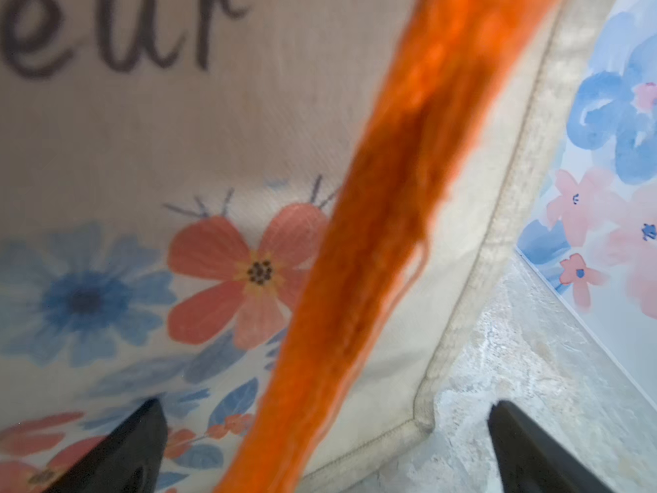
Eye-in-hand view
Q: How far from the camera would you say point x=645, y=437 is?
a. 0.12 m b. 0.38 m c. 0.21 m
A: c
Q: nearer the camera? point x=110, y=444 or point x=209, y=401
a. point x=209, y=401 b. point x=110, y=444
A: b
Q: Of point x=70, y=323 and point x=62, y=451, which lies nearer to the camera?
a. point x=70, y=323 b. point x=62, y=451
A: a
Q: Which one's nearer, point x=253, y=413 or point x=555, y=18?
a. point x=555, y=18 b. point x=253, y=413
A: a
